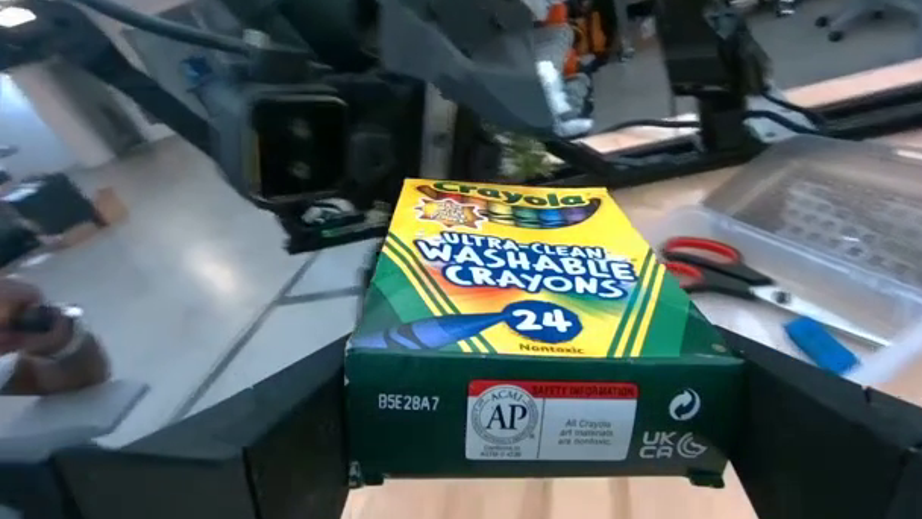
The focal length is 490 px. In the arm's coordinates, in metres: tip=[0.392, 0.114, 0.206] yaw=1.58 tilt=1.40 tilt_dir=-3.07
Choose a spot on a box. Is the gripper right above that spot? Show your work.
Box: at (522, 349)
Spot straight below the gripper: (534, 343)
Gap right in the image ≈ 0.001 m
Gap up in the image ≈ -0.020 m
Image right, in the arm's axes = (cos(yaw), sin(yaw)) = (cos(1.58), sin(1.58)) = (-0.009, 1.000)
Image up, in the arm's axes = (-sin(yaw), cos(yaw)) = (-1.000, -0.009)
Move = gap right × image right + gap up × image up = 0.001 × (-0.009, 1.000) + (-0.020) × (-1.000, -0.009) = (0.020, 0.001) m
New position = tip + move = (0.392, 0.114) + (0.020, 0.001) = (0.412, 0.115) m
Length of the move = √(0.020² + 0.001²) = 0.02002 m
Lined up (within 0.02 m)? 0.02002 ≥ 0.02, so no
